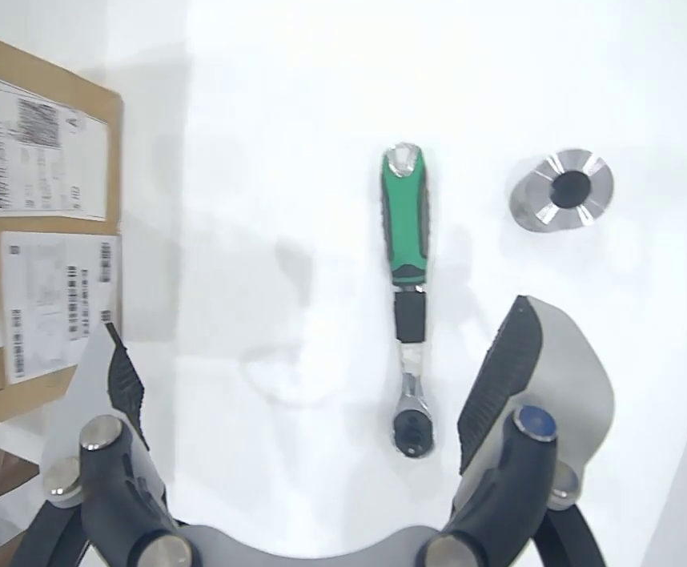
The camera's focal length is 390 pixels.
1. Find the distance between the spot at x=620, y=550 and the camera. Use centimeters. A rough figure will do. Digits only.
24
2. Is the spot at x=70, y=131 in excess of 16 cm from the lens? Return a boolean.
True
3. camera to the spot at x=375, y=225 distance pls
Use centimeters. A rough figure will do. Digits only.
26
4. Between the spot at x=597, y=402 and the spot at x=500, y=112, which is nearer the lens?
spot at x=597, y=402
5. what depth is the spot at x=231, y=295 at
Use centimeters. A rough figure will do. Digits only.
29
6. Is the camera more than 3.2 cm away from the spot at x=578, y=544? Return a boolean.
True
